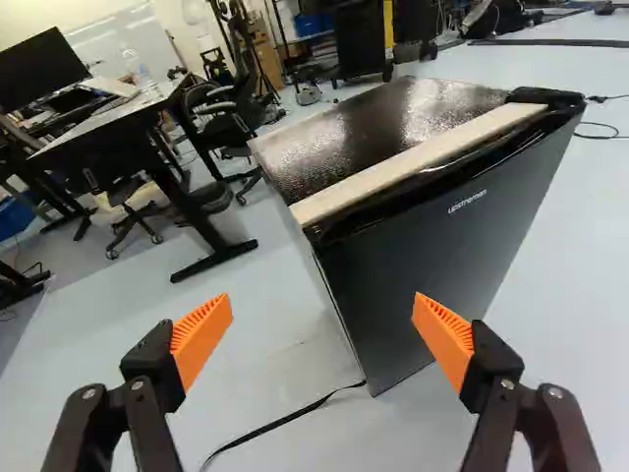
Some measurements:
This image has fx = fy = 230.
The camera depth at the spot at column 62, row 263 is 1.979 m.
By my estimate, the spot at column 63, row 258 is 2.027 m from the camera.
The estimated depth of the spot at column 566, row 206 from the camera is 1.186 m.
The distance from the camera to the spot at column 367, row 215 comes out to 0.289 m.
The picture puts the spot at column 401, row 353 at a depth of 0.626 m.
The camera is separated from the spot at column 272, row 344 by 1.020 m.
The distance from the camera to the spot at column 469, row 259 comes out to 0.456 m.
